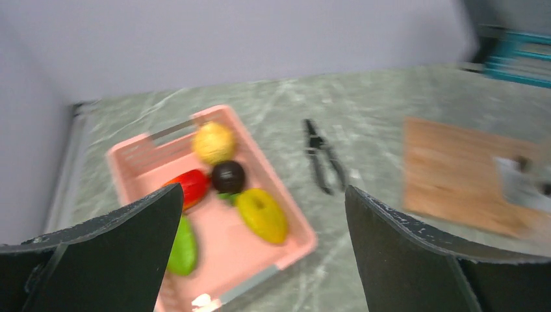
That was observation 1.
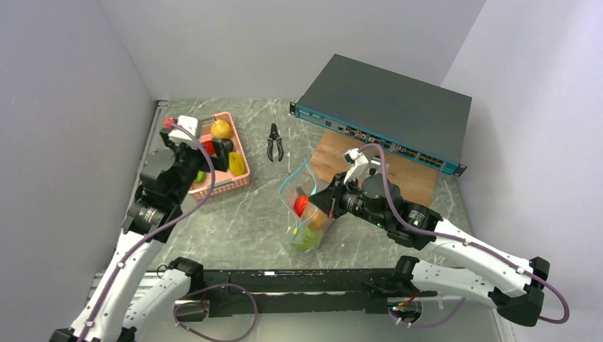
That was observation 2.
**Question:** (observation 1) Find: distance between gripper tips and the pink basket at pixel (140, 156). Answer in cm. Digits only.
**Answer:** 39.6

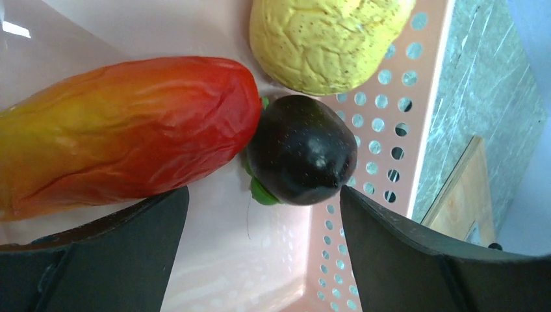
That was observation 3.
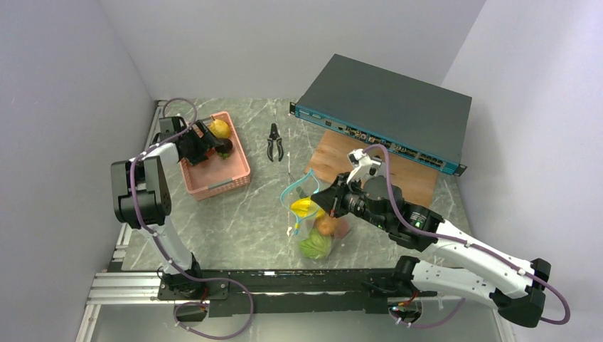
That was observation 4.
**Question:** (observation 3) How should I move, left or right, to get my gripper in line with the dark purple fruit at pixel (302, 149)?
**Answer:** right

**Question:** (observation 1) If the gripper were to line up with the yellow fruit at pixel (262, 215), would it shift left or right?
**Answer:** left

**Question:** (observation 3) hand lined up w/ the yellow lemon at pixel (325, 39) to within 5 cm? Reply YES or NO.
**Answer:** NO

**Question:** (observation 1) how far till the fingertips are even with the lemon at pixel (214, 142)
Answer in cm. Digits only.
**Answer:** 23.2

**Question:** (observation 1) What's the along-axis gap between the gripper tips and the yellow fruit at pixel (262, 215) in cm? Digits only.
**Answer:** 11.8

